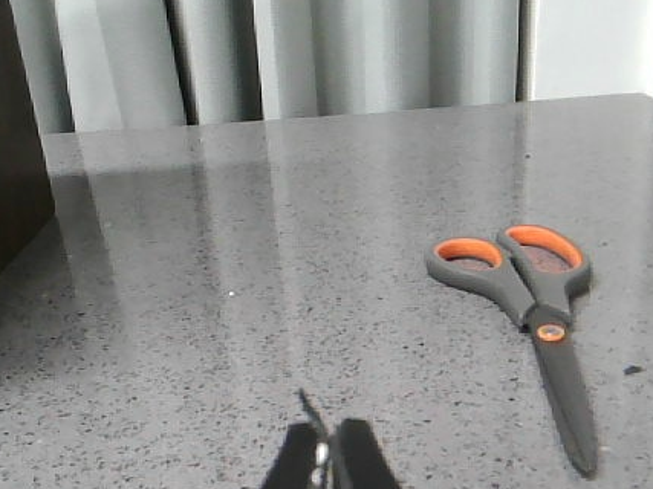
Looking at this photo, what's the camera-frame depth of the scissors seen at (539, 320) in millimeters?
314 mm

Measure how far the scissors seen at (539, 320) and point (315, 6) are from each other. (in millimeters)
468 mm

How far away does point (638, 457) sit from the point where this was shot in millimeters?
240 mm

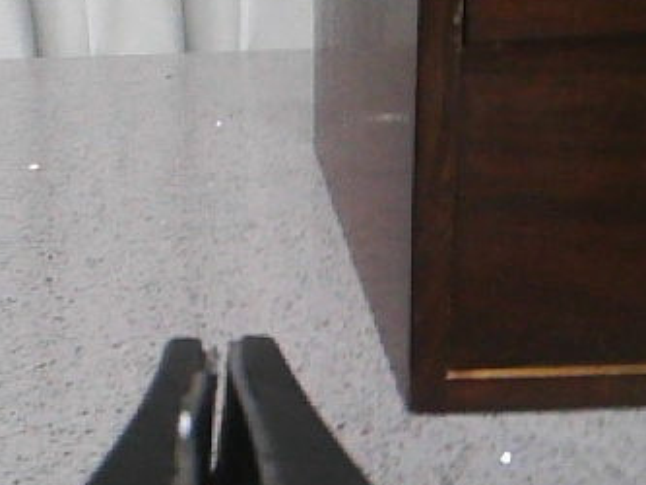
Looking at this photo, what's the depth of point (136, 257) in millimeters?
416 mm

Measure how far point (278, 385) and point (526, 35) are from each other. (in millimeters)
192 mm

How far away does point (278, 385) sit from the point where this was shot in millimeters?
101 mm

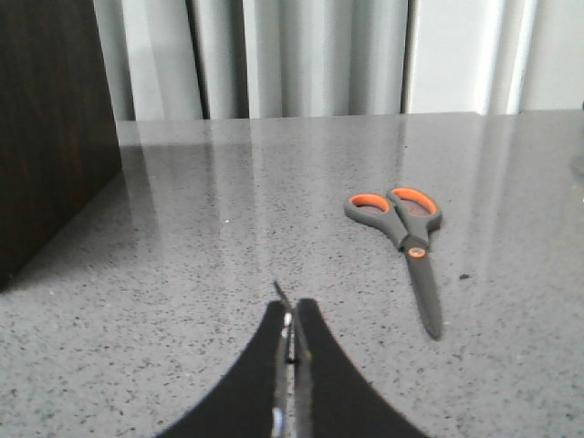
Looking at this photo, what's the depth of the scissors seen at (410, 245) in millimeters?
316 mm

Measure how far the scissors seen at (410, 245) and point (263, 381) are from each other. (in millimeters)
253 mm

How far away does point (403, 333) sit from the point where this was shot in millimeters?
242 mm

